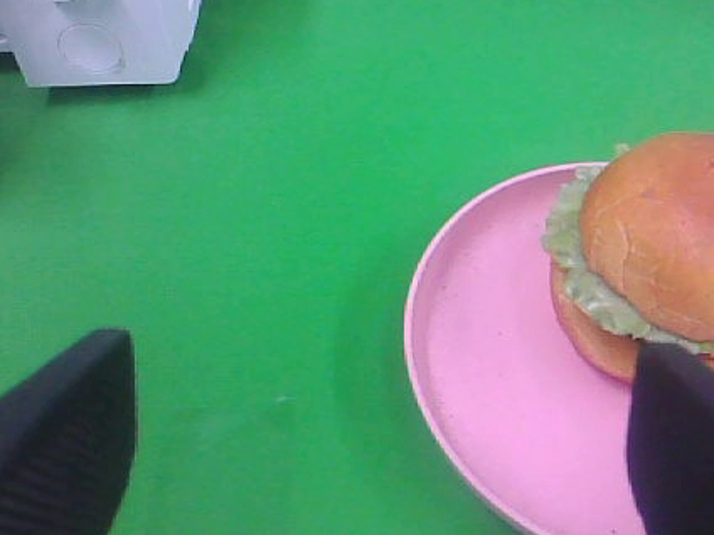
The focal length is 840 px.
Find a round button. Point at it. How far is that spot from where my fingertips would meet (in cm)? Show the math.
Where the fingertips would meet: pixel (392, 393), depth ≈ 12.0 cm
Round button: pixel (90, 46), depth ≈ 48.6 cm
Ahead = object depth - fingertip depth = 48.6 - 12.0 = 36.6 cm
Right of the fingertips ≈ -17.3 cm
Down from the fingertips ≈ -10.5 cm
Total distance = sqrt(ahead^2 + right^2 + down^2) = sqrt(36.6^2 + (-17.3)^2 + (-10.5)^2) = 41.8 cm
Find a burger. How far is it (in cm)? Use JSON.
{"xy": [696, 243], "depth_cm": 32.2}
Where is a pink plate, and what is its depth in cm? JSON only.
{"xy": [527, 419], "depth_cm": 36.6}
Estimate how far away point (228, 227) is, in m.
0.45
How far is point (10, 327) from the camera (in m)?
0.41
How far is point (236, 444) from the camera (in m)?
0.36
